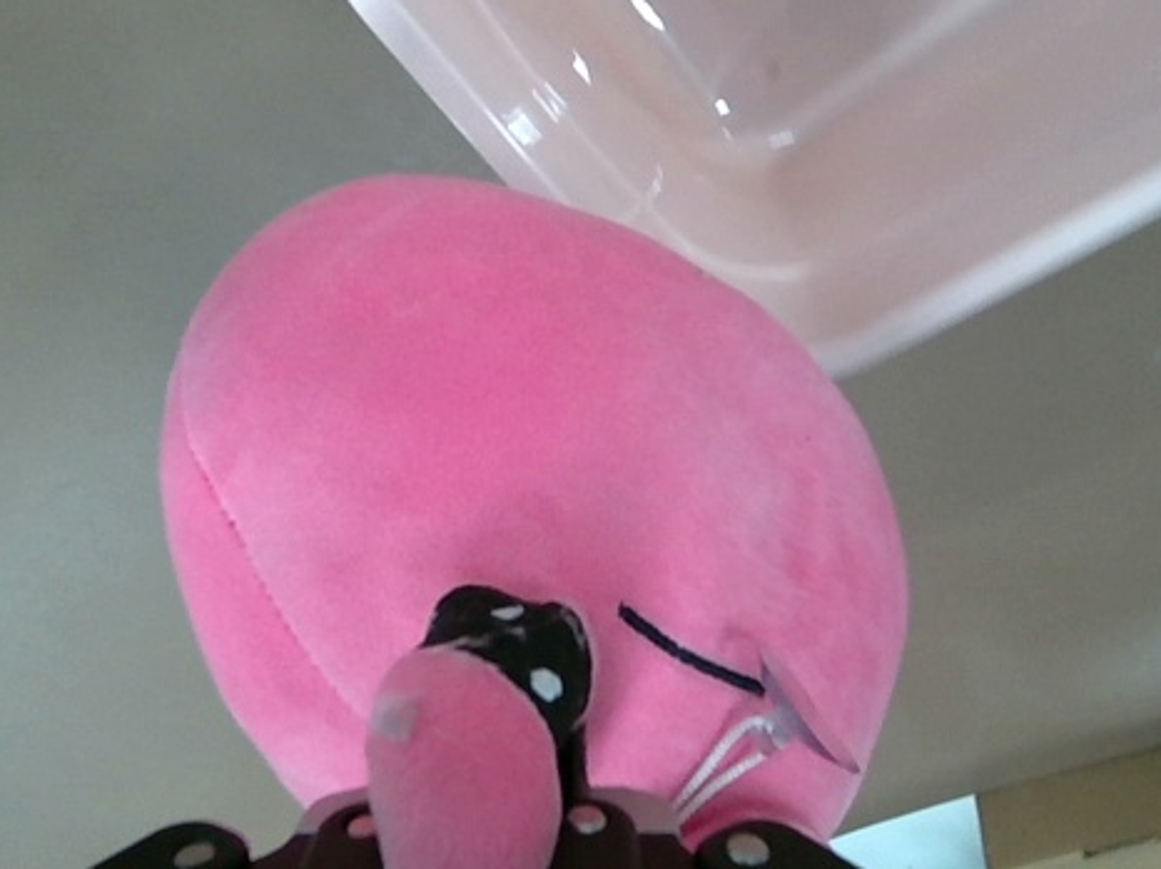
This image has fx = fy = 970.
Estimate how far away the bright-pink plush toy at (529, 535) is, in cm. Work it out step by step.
Real span ≈ 12.2 cm
Edge pixels: (218, 679), (838, 394)
Span in the image = sqrt((838 - 218)^2 + (679 - 394)^2) = 682 px
Distance = focal length * real span / span in the image = 970 * 12.2 / 682 = 17.4 cm
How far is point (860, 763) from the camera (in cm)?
15.0
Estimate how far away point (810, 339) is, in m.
0.320
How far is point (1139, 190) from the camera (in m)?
0.270
